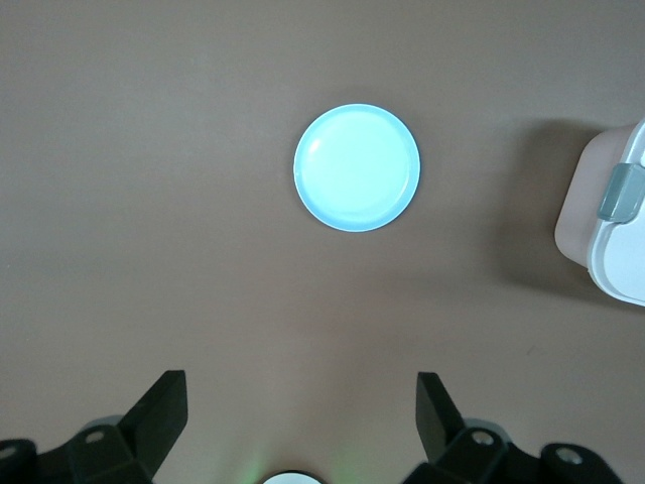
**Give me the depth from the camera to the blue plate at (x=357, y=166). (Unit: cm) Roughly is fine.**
59 cm from the camera.

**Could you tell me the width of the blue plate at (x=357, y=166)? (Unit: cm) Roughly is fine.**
roughly 19 cm

